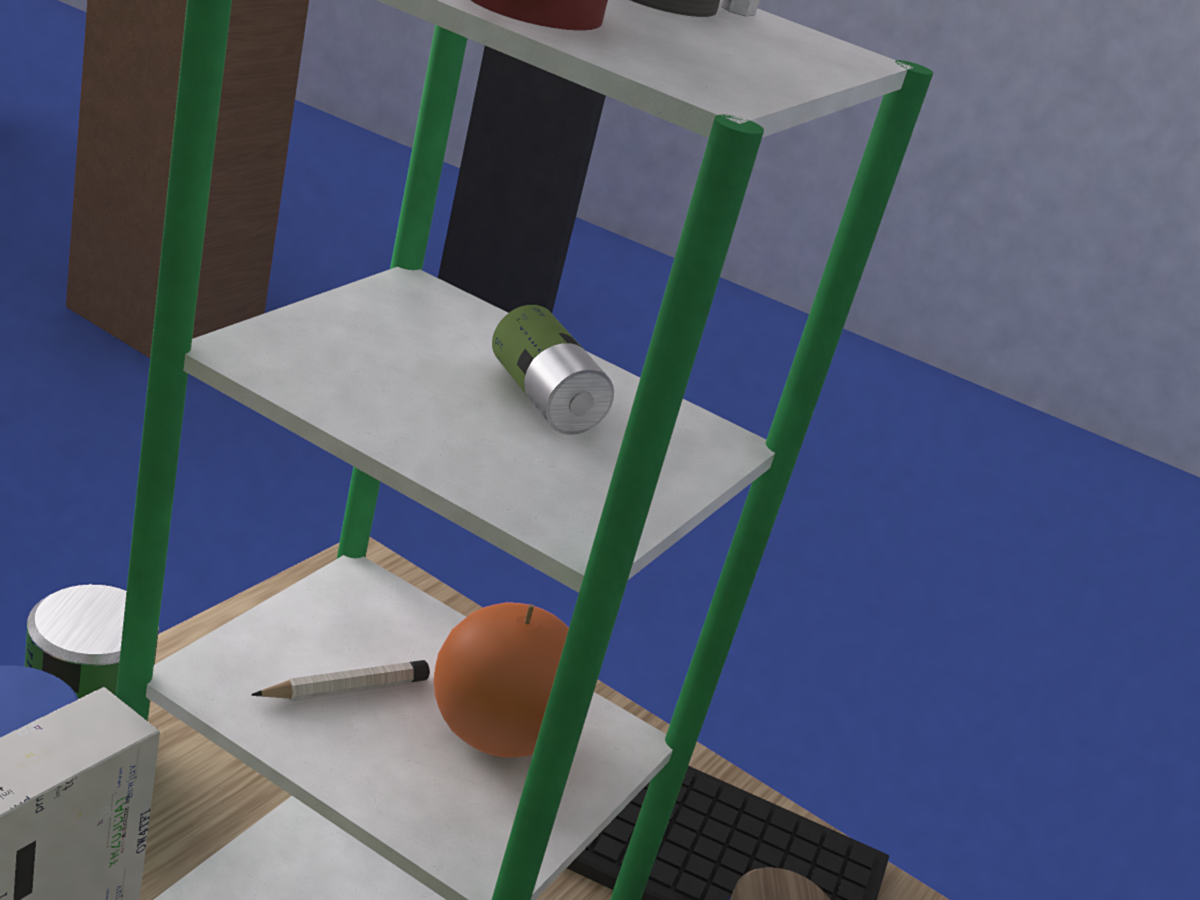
* **distance to point column 23, row 599 minus distance to point column 290, row 735:** 1.502 meters
* **the pencil at column 348, row 681 distance from lens:** 0.746 meters
* **depth of point column 416, row 426:** 0.628 meters
* **distant one of the battery at column 552, row 369, point column 659, row 631:** point column 659, row 631
* **point column 401, row 618 depth:** 0.814 meters
* **point column 633, row 888 depth estimate:** 0.821 meters
* **point column 106, row 529 camera range:** 2.412 meters
